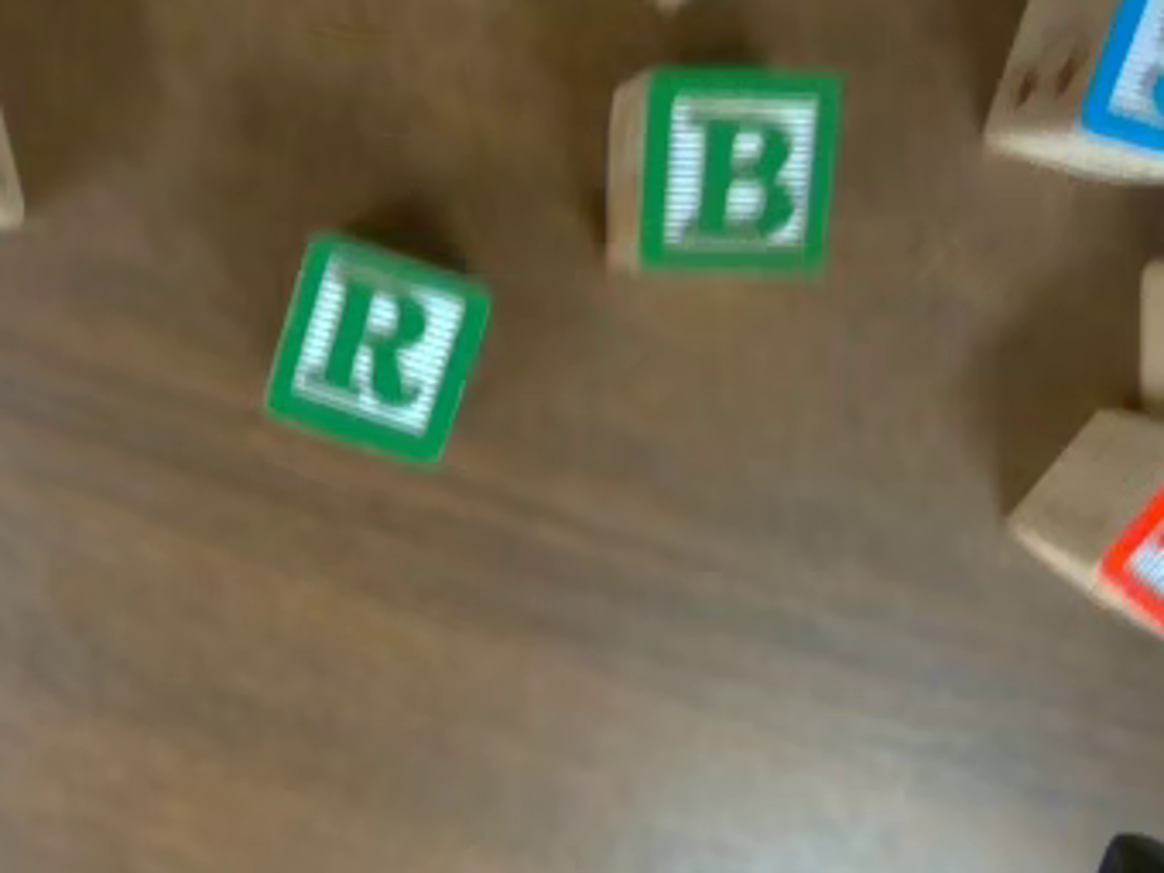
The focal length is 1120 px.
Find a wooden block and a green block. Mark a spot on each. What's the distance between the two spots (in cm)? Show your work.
Wooden block: at (1155, 518), depth ≈ 19.2 cm
Green block: at (385, 330), depth ≈ 17.7 cm
Gap in the image plane ≈ 13.6 cm
Depth gap = 19.2 - 17.7 = 1.5 cm
Straight-line distance = sqrt(gap in the image plane^2 + depth gap^2) = sqrt(13.6^2 + 1.5^2) = 13.7 cm
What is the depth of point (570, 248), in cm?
20.5
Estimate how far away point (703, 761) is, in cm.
23.6
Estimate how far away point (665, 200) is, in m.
0.17
